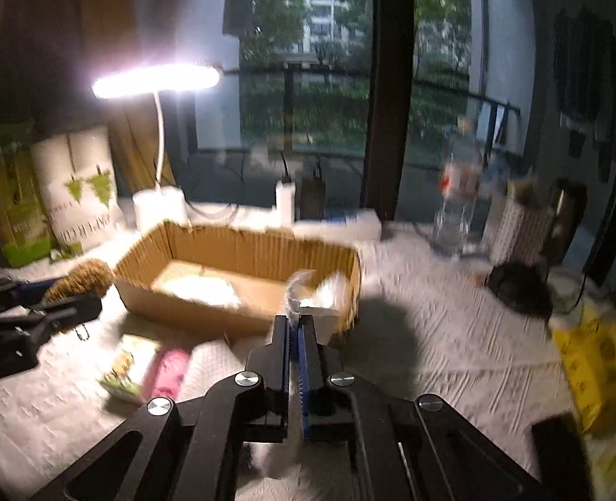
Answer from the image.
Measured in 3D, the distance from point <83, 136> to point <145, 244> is 225 mm.
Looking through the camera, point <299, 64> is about 495 mm away.
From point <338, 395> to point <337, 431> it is 11 mm.
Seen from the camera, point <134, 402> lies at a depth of 198 mm.
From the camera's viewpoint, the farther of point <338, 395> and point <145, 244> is point <145, 244>.
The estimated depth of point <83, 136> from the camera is 318 mm.
